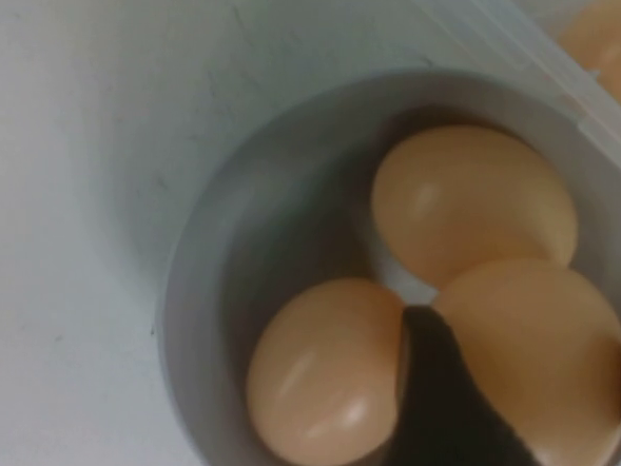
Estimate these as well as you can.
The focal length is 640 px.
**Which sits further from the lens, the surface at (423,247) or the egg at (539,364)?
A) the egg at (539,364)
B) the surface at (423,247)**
B)

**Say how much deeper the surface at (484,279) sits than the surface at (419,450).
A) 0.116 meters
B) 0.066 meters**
B)

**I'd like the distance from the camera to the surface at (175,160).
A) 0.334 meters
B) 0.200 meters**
B)

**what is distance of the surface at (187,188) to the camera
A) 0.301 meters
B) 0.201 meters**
B)

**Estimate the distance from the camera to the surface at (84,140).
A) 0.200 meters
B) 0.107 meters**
A)

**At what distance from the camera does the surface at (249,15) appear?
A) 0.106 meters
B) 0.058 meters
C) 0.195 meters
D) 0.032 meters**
C)

